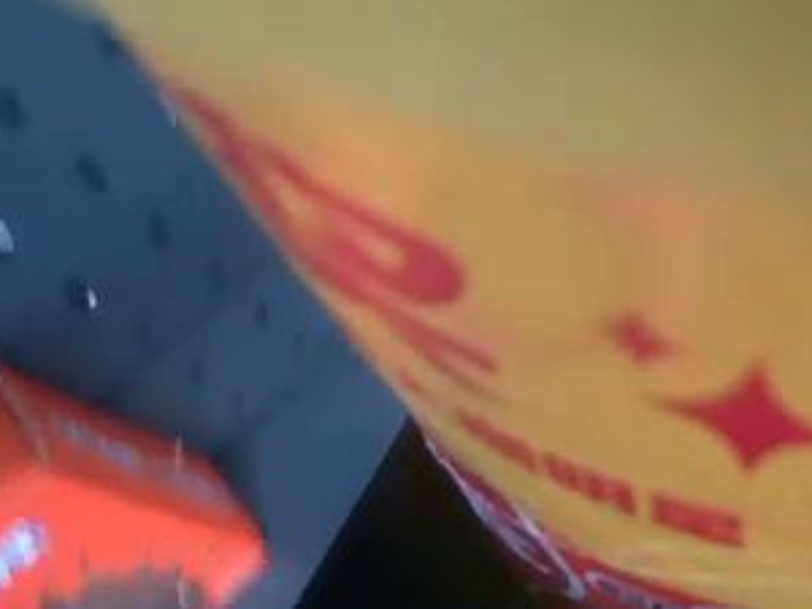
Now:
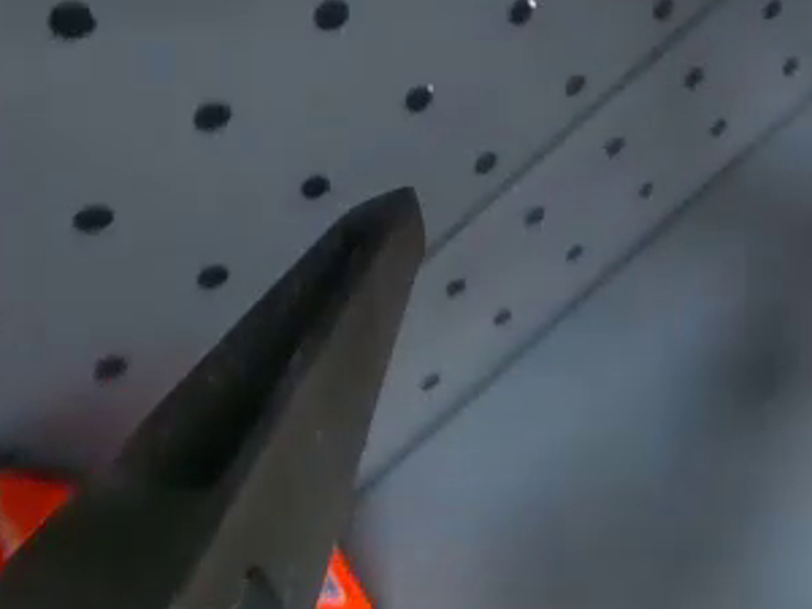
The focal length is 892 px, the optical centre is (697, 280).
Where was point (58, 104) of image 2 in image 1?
[67, 88]
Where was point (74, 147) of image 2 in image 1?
[70, 120]
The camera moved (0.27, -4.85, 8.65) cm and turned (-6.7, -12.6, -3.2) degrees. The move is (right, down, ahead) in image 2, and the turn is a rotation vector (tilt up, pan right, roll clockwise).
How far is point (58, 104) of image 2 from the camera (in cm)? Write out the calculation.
In image 1: (67, 88)
Lens distortion: too large to triangulate
Depth ≈ 13.2 cm
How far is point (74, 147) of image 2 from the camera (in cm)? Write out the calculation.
In image 1: (70, 120)
Lens distortion: too large to triangulate
Depth ≈ 13.8 cm
